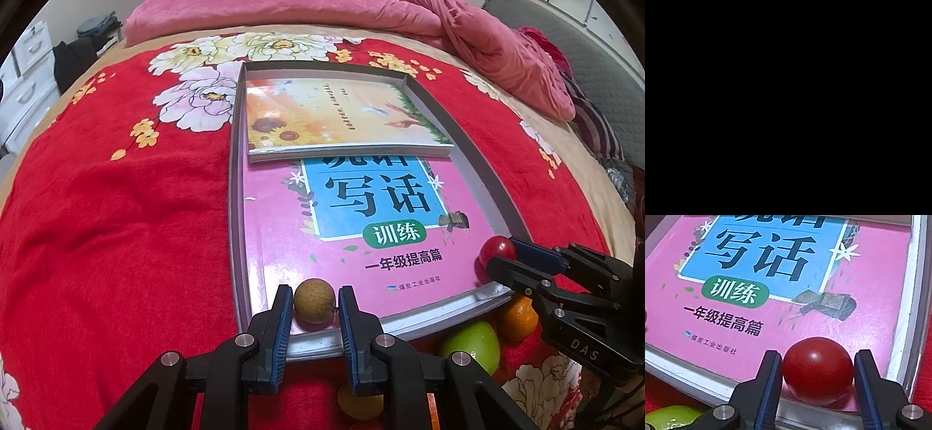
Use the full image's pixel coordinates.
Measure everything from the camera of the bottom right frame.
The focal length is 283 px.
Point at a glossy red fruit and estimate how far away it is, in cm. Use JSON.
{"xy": [818, 367], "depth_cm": 10.2}
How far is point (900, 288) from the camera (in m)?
0.166
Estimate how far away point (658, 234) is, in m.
0.225
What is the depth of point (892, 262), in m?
0.179
